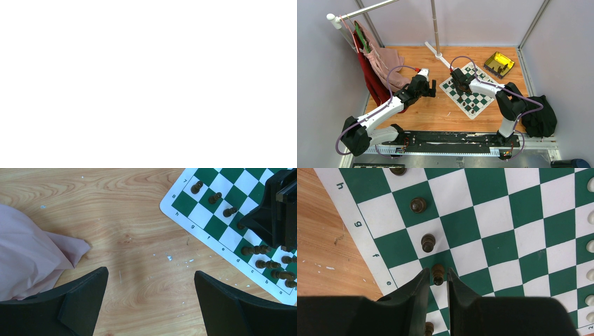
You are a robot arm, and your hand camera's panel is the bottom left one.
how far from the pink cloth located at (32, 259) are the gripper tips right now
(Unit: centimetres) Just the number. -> 13
